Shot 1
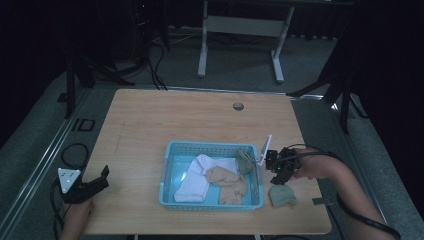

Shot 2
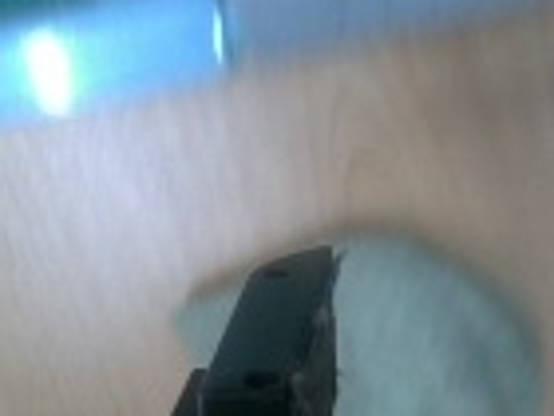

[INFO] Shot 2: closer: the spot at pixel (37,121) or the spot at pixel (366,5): the spot at pixel (366,5)
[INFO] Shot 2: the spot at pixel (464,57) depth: 18.9 cm
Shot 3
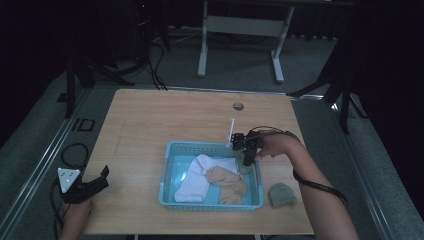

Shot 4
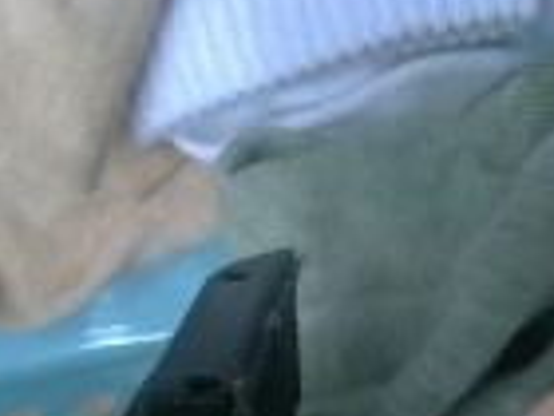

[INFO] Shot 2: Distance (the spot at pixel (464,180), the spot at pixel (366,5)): 9.4 cm
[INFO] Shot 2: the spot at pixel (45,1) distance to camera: 19.2 cm
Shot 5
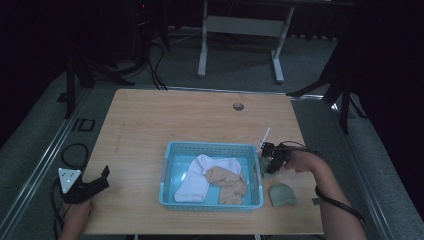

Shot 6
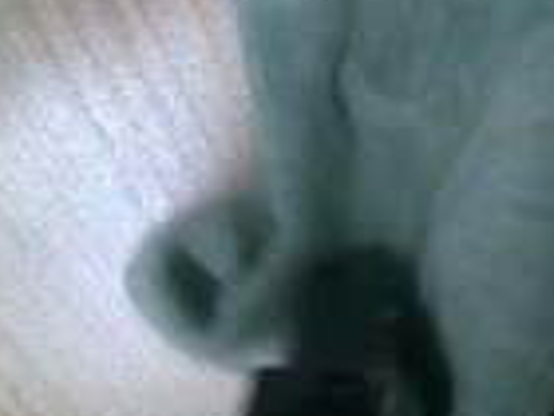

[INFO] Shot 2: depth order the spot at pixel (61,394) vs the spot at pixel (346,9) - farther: the spot at pixel (61,394)
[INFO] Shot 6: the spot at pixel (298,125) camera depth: 9.3 cm
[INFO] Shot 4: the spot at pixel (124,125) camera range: 13.7 cm
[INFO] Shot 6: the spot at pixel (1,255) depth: 12.1 cm
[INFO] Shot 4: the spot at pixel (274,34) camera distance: 13.0 cm
